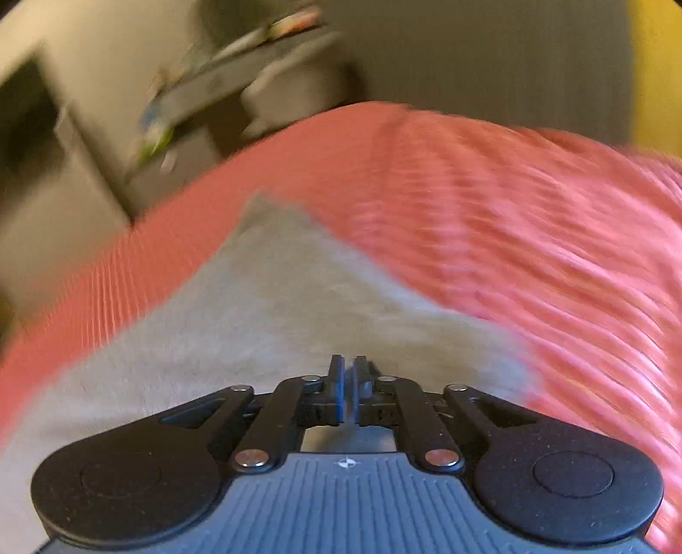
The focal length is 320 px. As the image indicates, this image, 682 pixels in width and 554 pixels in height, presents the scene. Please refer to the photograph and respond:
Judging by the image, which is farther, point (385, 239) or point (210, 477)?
point (385, 239)

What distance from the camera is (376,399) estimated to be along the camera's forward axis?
0.315 feet

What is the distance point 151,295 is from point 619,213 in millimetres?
428

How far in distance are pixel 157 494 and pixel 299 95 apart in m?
1.362

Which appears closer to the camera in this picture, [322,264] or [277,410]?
[277,410]

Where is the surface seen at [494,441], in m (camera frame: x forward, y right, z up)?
(0.057, 0.033, -0.035)

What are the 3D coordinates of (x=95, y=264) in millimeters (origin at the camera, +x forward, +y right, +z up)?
(422, -404, 27)

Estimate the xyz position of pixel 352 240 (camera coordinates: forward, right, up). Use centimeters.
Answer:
(25.3, 0.9, 2.8)

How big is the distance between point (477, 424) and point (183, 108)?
1.518 metres

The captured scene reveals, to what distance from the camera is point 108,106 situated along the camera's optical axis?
3.846ft

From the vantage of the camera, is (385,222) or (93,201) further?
(93,201)

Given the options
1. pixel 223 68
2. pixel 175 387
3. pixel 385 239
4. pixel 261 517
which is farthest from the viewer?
pixel 223 68

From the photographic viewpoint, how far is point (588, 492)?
36mm

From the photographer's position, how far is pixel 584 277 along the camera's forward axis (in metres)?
0.168

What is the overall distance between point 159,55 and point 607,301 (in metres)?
1.923

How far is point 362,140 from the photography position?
0.410 meters

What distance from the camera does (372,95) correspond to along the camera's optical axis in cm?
138.0

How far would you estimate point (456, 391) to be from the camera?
0.085m

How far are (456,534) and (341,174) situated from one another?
344mm

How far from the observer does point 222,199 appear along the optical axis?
38.4cm

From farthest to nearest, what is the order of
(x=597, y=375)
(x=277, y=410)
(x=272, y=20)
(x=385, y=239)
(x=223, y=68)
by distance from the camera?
(x=272, y=20) → (x=223, y=68) → (x=385, y=239) → (x=597, y=375) → (x=277, y=410)

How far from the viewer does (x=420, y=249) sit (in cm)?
22.8

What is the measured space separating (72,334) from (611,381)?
1.614ft
